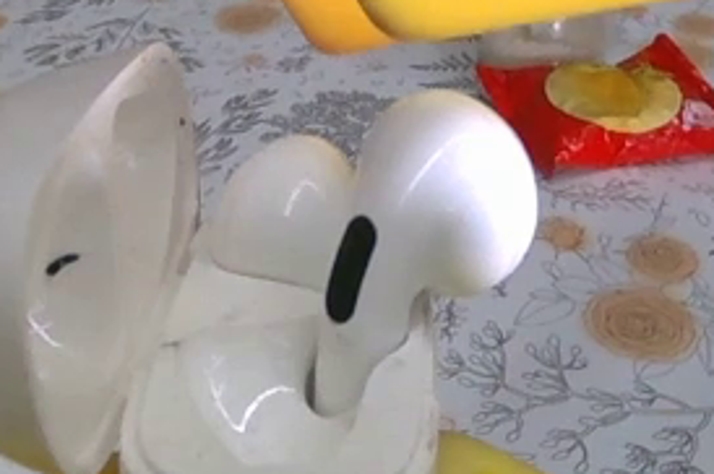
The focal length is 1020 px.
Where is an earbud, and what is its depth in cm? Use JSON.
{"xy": [433, 217], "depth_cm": 7.0}
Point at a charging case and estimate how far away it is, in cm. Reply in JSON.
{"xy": [69, 316], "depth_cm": 6.5}
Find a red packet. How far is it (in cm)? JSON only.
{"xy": [676, 115], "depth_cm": 45.3}
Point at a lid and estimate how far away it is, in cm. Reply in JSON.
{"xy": [40, 220], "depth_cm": 6.3}
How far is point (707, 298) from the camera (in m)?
0.380
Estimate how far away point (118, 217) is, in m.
0.075
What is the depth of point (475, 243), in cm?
7.0
